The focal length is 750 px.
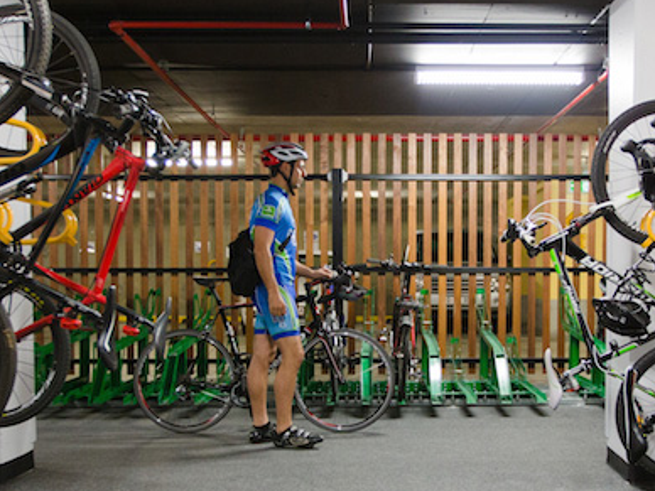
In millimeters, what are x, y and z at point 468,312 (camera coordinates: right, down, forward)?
(1283, 627, 6576)

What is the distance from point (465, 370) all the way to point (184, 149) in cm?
378

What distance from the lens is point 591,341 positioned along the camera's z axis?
434cm

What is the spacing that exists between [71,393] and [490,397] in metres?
3.11

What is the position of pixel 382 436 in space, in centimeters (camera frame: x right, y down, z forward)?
(35, 116, 441)

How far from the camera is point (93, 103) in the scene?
92.8 inches

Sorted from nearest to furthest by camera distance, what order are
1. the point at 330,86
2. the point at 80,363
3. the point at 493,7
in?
the point at 493,7, the point at 80,363, the point at 330,86

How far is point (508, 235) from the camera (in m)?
3.93

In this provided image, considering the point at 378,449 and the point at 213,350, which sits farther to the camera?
the point at 213,350

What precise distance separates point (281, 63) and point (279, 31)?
4.22 feet

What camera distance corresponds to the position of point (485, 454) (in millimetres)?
3861

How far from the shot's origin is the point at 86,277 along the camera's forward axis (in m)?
6.23

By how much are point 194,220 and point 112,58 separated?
3086mm

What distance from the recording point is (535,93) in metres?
7.25

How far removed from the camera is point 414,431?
4.56 metres

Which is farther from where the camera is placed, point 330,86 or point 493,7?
point 330,86

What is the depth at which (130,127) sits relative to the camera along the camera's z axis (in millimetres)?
2424

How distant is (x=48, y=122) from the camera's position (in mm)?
7951

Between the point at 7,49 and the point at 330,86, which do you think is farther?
the point at 330,86

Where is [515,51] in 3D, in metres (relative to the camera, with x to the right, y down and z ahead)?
(1.43, -1.40, 5.66)

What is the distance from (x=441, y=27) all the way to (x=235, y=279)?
203cm

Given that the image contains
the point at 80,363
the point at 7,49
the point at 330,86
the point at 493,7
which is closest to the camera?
the point at 7,49

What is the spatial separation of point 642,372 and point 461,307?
3.14 m
